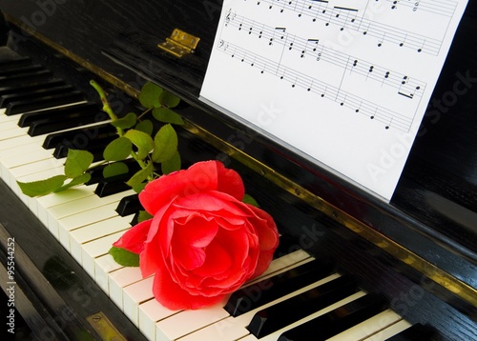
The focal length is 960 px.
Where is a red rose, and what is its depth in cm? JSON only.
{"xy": [199, 235], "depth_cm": 70.4}
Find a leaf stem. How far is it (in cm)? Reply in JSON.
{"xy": [114, 118], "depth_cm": 90.2}
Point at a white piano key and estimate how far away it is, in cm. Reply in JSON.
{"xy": [78, 209], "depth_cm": 82.8}
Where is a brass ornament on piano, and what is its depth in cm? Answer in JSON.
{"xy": [179, 43], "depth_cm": 87.3}
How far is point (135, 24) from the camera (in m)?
0.94
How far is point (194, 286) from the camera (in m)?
0.70
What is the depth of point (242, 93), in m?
0.76
